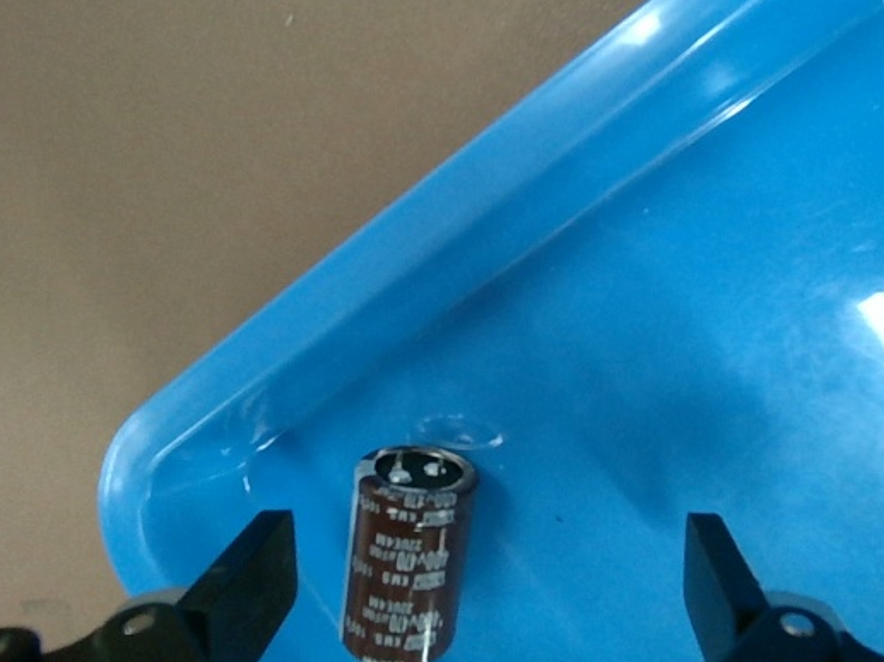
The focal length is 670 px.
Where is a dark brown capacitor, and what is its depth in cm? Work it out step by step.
Location: (412, 558)
Edges: (348, 552), (461, 564)
Apparent span = √((461 − 348)² + (564 − 552)²) = 114 px
Real span ≈ 2.7 cm
Depth = focal length × real span ÷ apparent span = 670 × 2.7 ÷ 114 = 15.9 cm
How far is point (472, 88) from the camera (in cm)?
16.3
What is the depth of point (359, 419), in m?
0.180
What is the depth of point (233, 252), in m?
0.185
